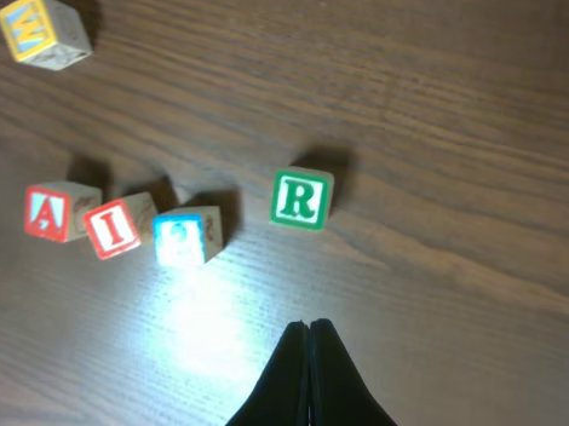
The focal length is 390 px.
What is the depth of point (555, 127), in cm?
21.2
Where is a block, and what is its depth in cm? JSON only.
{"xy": [42, 28], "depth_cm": 21.8}
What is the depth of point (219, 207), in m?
0.25
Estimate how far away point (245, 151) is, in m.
0.24
